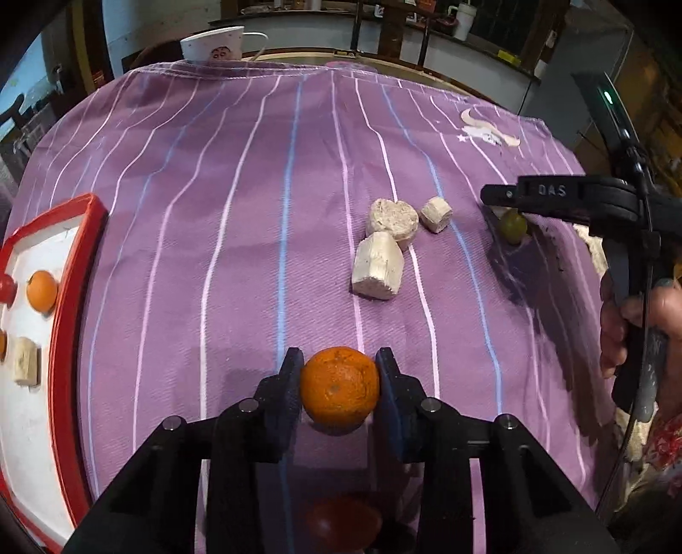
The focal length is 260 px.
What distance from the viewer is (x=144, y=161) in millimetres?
186

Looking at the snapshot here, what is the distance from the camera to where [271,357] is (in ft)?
0.422

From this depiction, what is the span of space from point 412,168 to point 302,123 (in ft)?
0.404

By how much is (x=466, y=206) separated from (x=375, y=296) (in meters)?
0.129

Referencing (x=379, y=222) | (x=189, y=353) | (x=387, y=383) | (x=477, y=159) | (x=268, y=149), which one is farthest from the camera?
(x=477, y=159)

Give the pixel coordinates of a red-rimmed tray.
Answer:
[70, 298]

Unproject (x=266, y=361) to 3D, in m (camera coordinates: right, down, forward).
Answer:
(-0.038, 0.038, 0.127)

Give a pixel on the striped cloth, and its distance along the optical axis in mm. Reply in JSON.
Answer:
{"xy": [255, 204], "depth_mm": 171}

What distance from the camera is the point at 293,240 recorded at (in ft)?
0.531

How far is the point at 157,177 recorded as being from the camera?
0.176m

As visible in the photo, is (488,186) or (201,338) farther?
(488,186)

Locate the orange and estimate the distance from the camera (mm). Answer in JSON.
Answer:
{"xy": [340, 386], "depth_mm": 98}

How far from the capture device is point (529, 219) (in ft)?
0.656

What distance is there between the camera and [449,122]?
0.957ft

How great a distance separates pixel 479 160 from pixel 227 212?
257 millimetres

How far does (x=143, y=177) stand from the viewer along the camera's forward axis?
175 mm

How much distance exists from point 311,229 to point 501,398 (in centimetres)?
16.3

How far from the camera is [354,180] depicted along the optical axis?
191 millimetres

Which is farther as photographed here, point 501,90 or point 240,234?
point 501,90

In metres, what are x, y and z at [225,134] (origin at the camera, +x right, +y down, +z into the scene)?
(-0.116, -0.154, 0.215)
